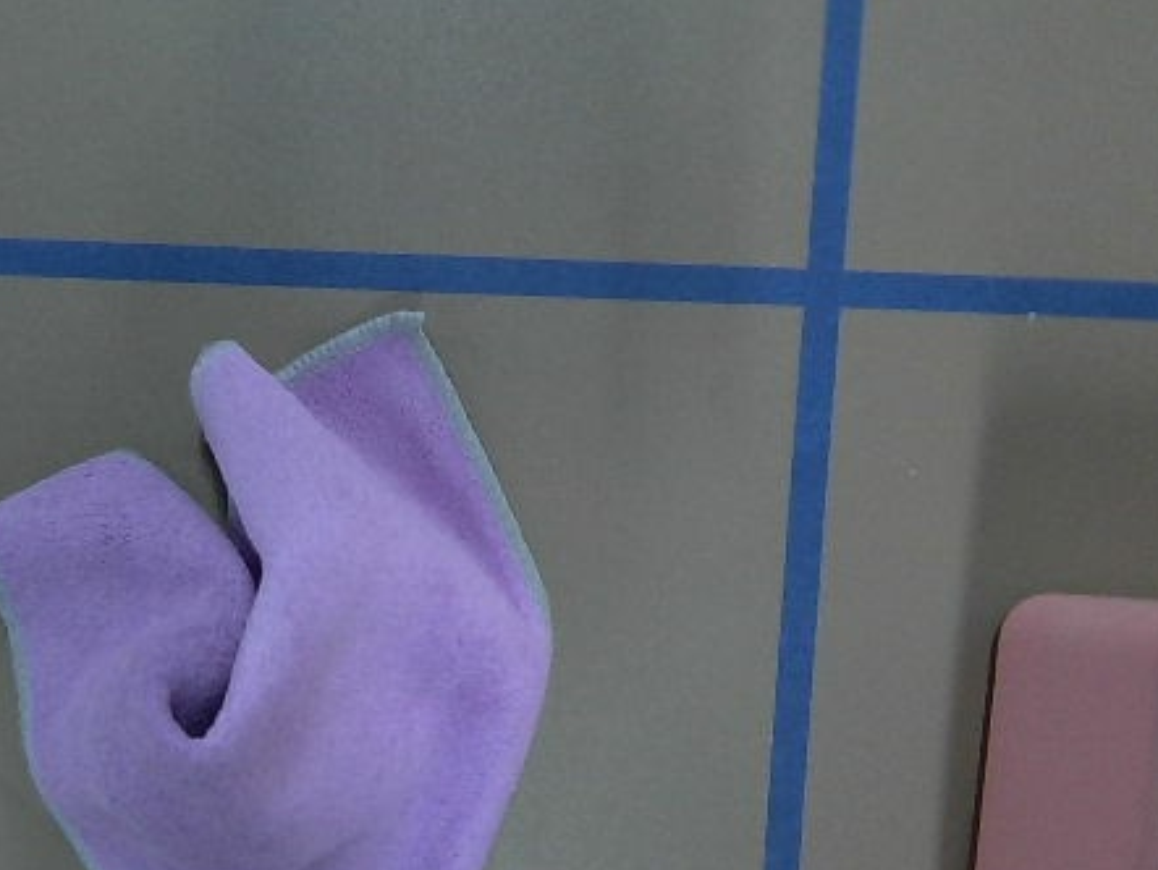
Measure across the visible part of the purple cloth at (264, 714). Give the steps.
Physical size: about 14.7 cm
Endpoints: (56, 812), (540, 585)
Apparent size = sqrt((540 - 56)^2 + (812 - 585)^2) = 535 px
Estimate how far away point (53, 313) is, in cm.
33.5
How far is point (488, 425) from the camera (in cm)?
33.5
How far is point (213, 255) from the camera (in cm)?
33.2
